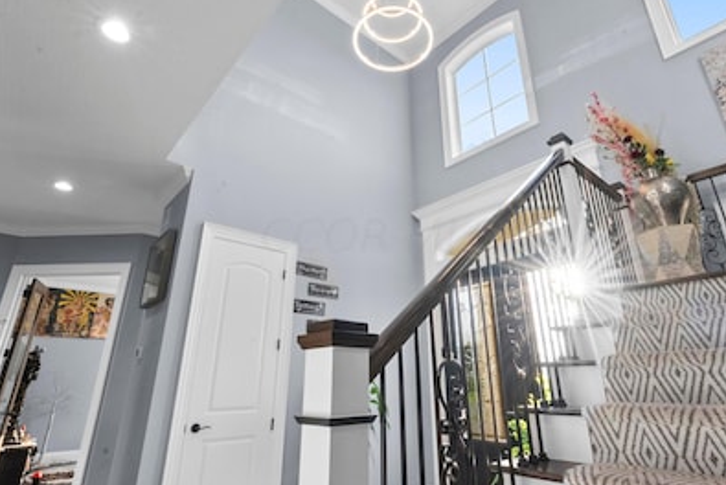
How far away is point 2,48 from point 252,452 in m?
2.94

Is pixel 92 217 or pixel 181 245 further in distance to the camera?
pixel 92 217

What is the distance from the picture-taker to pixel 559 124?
420 centimetres

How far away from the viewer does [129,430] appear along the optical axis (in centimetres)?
314

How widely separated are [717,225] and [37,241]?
648 cm

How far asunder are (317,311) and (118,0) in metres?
2.76

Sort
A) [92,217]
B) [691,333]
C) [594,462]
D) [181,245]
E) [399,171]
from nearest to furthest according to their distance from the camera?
[594,462] → [691,333] → [181,245] → [92,217] → [399,171]

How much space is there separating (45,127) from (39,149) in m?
0.39

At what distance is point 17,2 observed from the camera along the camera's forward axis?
1.84 meters

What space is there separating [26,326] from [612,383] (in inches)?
210

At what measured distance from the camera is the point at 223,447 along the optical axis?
3.04 metres

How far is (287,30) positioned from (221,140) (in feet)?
6.34

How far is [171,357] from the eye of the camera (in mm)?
3014

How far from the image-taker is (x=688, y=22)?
11.7 ft

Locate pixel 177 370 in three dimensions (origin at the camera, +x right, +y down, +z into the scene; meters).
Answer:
(-1.32, 0.91, 3.00)

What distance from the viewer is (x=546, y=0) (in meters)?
4.73

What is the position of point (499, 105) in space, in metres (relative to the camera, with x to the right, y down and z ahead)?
(1.74, -1.74, 5.03)

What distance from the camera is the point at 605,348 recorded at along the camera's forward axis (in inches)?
75.9

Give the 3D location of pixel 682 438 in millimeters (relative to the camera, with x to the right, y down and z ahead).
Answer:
(1106, 672, 1367)

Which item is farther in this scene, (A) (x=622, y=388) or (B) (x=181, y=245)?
(B) (x=181, y=245)

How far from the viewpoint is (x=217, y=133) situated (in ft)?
11.8

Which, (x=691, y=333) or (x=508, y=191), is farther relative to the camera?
(x=508, y=191)

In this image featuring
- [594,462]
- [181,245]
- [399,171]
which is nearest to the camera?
[594,462]
